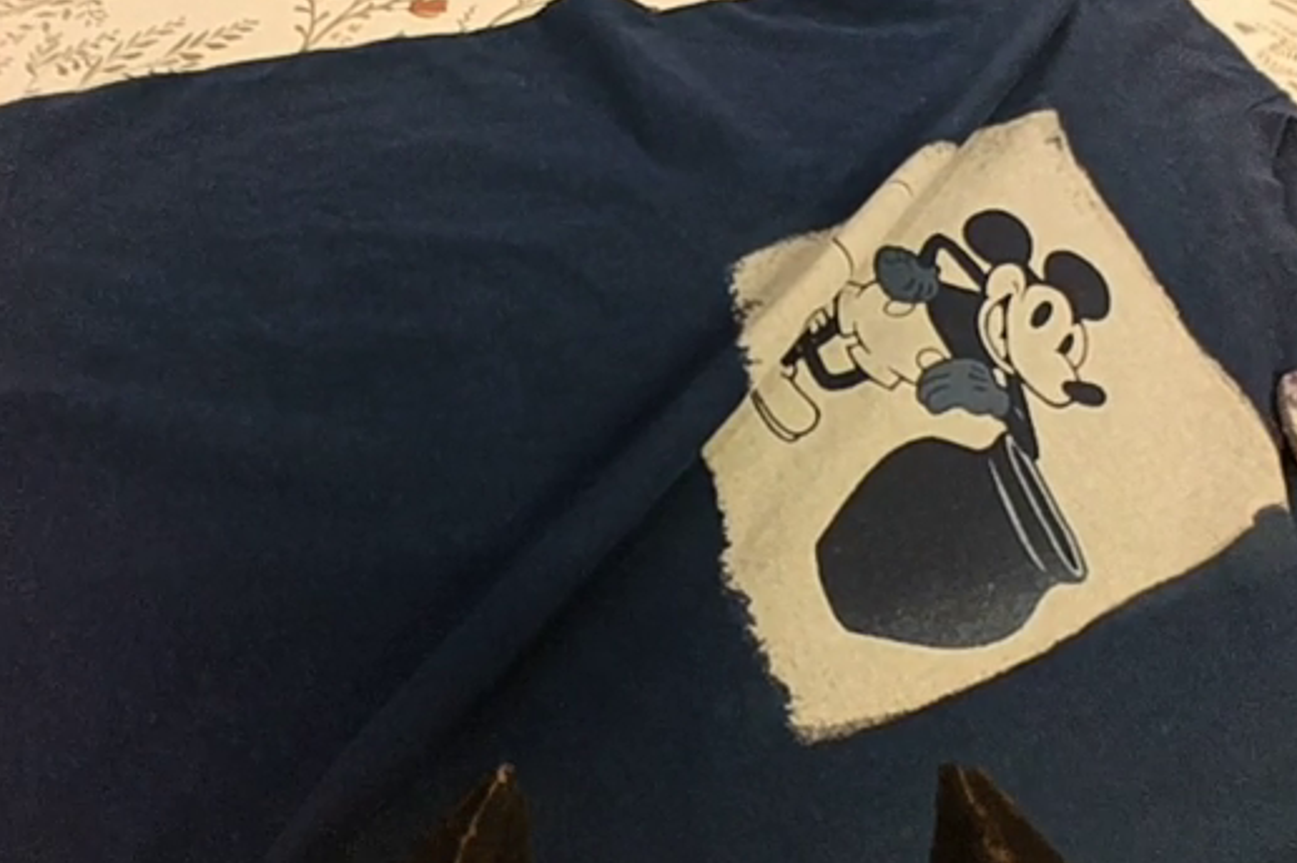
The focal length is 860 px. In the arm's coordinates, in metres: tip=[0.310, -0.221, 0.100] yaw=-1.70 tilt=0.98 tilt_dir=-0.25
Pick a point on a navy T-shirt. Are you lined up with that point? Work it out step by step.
Navy T-shirt: pixel (718, 415)
Going straight down, the gripper lands at: (660, 818)
Error right in the image ≈ 0.010 m
Error up in the image ≈ 0.095 m
Image right, in the arm's axes = (cos(yaw), sin(yaw)) = (cos(-1.70), sin(-1.70)) = (-0.129, -0.992)
Image up, in the arm's axes = (-sin(yaw), cos(yaw)) = (0.992, -0.129)
Move = error right × image right + error up × image up = 0.010 × (-0.129, -0.992) + 0.095 × (0.992, -0.129) = (0.093, -0.022) m
Target = tip + move = (0.310, -0.221) + (0.093, -0.022) = (0.403, -0.243) m
Length of the move = √(0.093² + (-0.022)²) = 0.096 m
Lined up (within 0.02 m)? 0.096 ≥ 0.02, so no
